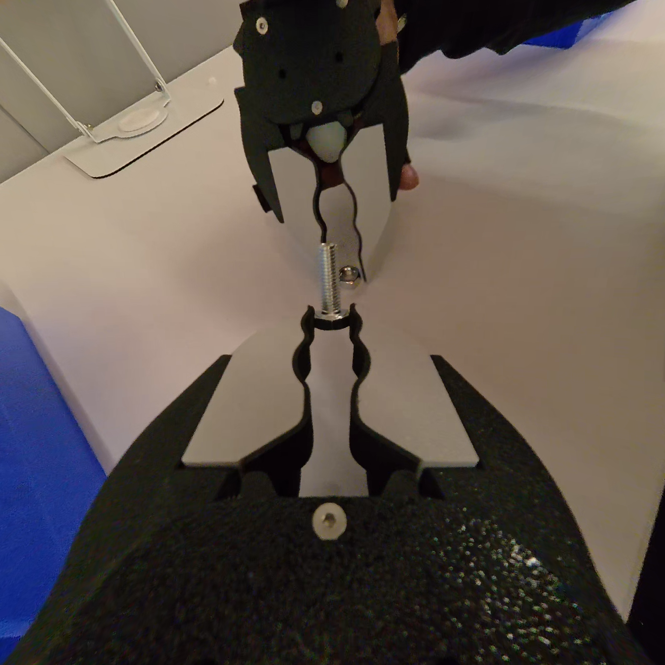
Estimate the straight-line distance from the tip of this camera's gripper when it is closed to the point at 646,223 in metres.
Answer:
0.228

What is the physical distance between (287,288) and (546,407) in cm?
17.8

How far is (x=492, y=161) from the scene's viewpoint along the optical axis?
24.8cm

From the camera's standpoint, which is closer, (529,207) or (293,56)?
(293,56)

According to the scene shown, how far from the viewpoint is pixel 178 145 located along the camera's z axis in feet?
1.218

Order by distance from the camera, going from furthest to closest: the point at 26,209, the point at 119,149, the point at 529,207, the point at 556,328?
1. the point at 119,149
2. the point at 26,209
3. the point at 529,207
4. the point at 556,328

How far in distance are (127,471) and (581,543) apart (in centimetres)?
9.2

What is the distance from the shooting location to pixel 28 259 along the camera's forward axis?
0.297m

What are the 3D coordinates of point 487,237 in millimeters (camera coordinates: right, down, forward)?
(115, -71, 207)

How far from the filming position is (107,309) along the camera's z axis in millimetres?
239

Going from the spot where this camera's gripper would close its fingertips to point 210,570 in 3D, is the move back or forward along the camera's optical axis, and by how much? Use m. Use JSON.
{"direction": "back", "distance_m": 0.100}

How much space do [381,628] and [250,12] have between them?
0.226 meters

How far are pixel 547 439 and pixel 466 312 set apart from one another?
0.265 ft

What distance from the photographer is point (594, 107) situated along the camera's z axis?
261 millimetres

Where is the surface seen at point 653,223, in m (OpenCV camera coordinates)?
(0.217, -0.074, 0.189)

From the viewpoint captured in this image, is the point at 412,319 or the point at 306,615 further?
the point at 412,319

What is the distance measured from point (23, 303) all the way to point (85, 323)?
89 millimetres

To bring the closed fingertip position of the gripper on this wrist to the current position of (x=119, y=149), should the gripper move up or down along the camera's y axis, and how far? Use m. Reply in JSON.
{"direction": "up", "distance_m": 0.246}

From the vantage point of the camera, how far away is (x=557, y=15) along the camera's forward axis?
20.7 centimetres

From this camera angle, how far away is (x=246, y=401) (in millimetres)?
78

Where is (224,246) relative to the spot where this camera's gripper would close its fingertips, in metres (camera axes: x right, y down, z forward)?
(-0.098, -0.069, 0.110)

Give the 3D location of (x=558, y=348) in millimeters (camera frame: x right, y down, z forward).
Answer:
(129, 9, 159)

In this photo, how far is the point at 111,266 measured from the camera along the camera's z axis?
10.52 inches

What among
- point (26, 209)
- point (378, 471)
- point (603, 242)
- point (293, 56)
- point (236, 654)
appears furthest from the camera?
point (26, 209)

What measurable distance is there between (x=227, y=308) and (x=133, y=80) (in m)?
0.543

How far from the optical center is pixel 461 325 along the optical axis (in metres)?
0.176

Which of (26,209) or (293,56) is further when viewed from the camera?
(26,209)
